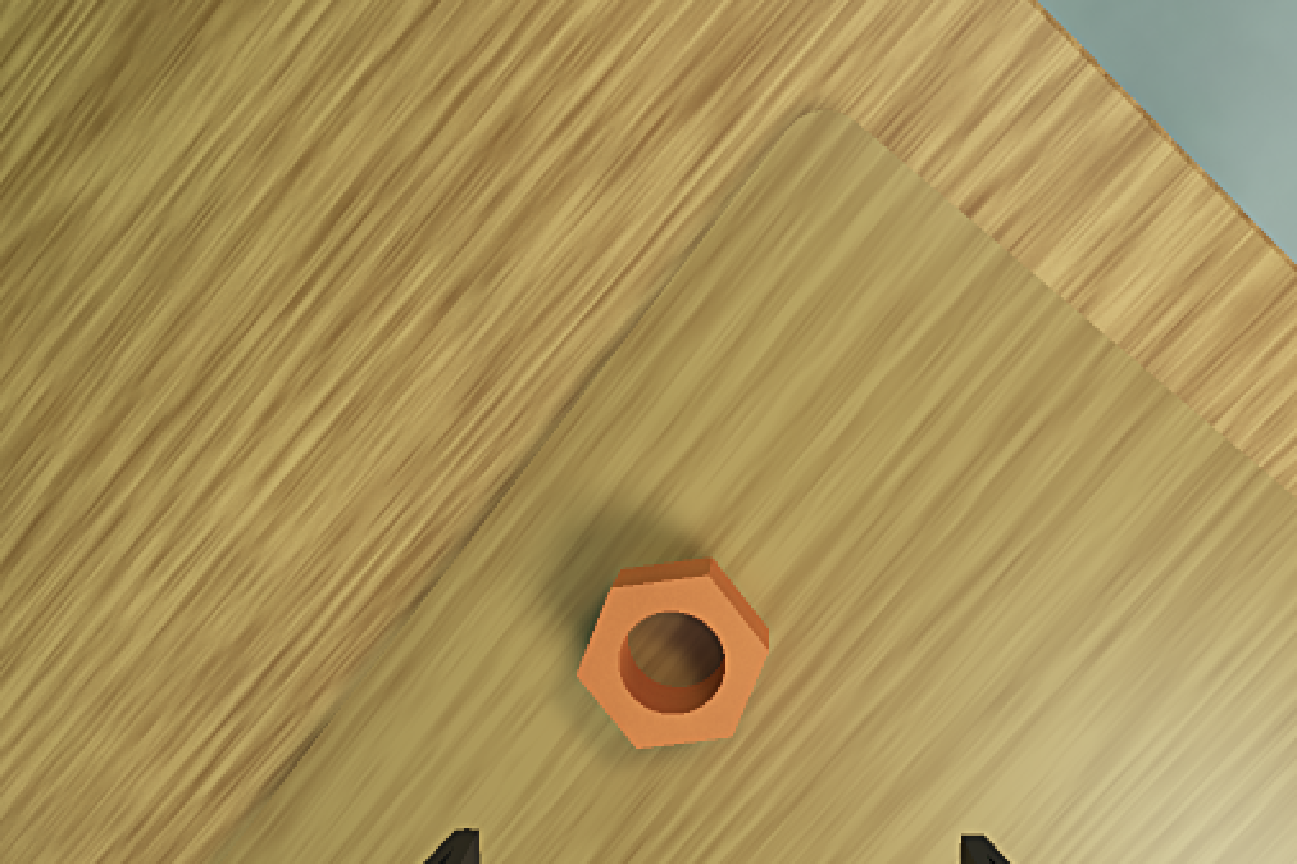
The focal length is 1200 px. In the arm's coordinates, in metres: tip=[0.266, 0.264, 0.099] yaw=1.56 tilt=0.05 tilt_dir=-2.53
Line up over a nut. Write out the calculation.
Nut: at (662, 703)
Spot straight below the gripper: (738, 583)
Gap right in the picture ≈ -0.018 m
Gap up in the picture ≈ -0.026 m
Picture right, in the arm's axes = (cos(yaw), sin(yaw)) = (cos(1.56), sin(1.56)) = (0.011, 1.000)
Picture up, in the arm's axes = (-sin(yaw), cos(yaw)) = (-1.000, 0.011)
Move = gap right × picture right + gap up × picture up = -0.018 × (0.011, 1.000) + (-0.026) × (-1.000, 0.011) = (0.026, -0.018) m
New position = tip + move = (0.266, 0.264) + (0.026, -0.018) = (0.292, 0.246) m
Distance to move = √(0.026² + (-0.018)²) = 0.032 m
Lined up before the move (within 0.02 m)? 0.032 ≥ 0.02, so no
